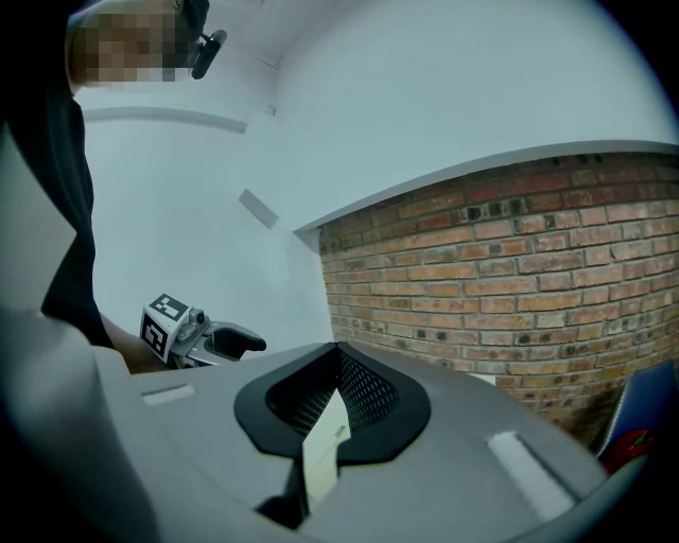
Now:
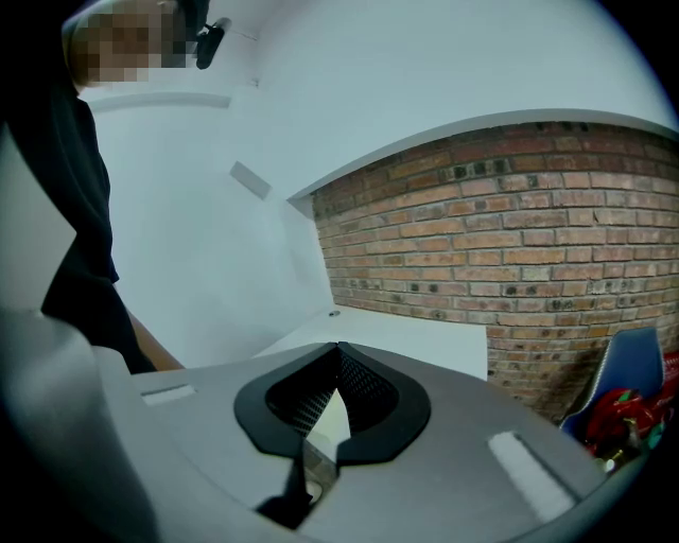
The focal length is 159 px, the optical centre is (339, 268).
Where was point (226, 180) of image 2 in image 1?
[234, 206]
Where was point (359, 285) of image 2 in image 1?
[361, 326]
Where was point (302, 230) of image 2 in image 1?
[307, 263]
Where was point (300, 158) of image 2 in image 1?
[309, 191]
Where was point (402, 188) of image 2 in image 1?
[412, 228]
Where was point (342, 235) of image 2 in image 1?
[346, 272]
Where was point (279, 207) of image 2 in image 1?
[285, 238]
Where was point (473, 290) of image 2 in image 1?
[484, 339]
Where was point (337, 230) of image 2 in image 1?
[342, 267]
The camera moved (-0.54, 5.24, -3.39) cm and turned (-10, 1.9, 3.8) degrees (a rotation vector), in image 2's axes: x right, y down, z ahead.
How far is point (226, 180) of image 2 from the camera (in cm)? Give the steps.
In image 1: (234, 206)
Lens distortion: too large to triangulate
Depth by eye ≈ 68.1 cm
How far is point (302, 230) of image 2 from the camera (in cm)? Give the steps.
In image 1: (307, 263)
Lens distortion: small
Corrected for the turn = (307, 263) rotated by (10, -1.9, -3.8) degrees = (300, 237)
Parallax in y = 237 - 230 = 7 px, too small to triangulate
Depth by eye ≈ 86.9 cm
